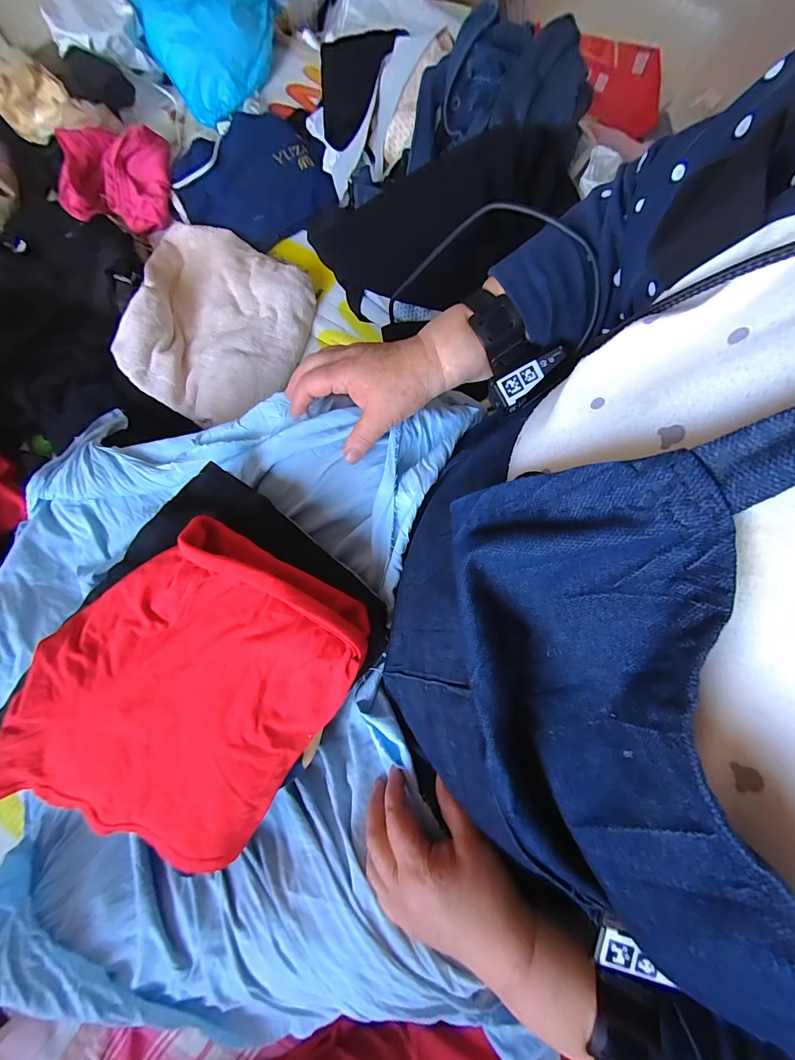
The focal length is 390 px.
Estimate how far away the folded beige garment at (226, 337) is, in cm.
61.7
